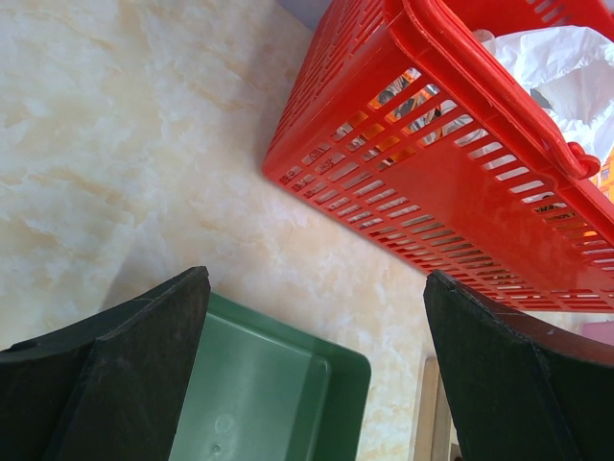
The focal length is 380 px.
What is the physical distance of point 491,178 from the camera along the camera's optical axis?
0.875 ft

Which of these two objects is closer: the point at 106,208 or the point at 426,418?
the point at 106,208

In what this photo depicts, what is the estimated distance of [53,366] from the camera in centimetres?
6.4

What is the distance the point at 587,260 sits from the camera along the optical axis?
1.063ft

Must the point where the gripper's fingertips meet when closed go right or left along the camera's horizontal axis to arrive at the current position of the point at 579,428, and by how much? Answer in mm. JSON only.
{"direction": "right", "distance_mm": 44}

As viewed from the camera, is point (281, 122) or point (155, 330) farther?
point (281, 122)

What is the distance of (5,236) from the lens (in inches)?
9.92

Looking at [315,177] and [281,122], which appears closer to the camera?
[315,177]

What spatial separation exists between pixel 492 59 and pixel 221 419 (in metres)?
0.307

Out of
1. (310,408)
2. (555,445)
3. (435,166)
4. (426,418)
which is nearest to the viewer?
(555,445)

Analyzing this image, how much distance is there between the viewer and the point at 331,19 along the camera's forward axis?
0.394 m

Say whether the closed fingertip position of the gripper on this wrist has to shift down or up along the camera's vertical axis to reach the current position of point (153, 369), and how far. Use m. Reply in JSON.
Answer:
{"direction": "down", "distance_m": 0.018}

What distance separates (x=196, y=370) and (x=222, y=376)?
0.023m

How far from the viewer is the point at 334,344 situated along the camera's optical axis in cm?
31.2

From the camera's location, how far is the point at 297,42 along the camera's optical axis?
0.462 metres

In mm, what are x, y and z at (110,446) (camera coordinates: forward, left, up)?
(83, 45, -48)

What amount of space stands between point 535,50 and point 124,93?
1.136 feet

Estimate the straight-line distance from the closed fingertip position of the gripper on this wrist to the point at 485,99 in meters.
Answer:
0.135

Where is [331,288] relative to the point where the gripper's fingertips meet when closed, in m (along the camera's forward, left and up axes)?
(0.244, -0.020, -0.041)

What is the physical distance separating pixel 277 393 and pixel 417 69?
27.7 cm

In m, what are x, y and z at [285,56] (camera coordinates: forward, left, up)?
(0.443, 0.031, 0.208)

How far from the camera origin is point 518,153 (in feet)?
0.739

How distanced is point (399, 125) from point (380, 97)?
0.022 meters

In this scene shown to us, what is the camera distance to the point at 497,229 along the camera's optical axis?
0.326 meters

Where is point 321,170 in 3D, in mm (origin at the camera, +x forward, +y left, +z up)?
(330, -9, 53)

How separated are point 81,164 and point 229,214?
0.411 feet

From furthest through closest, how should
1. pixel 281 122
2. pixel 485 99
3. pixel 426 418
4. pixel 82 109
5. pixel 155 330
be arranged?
pixel 426 418 → pixel 281 122 → pixel 82 109 → pixel 485 99 → pixel 155 330
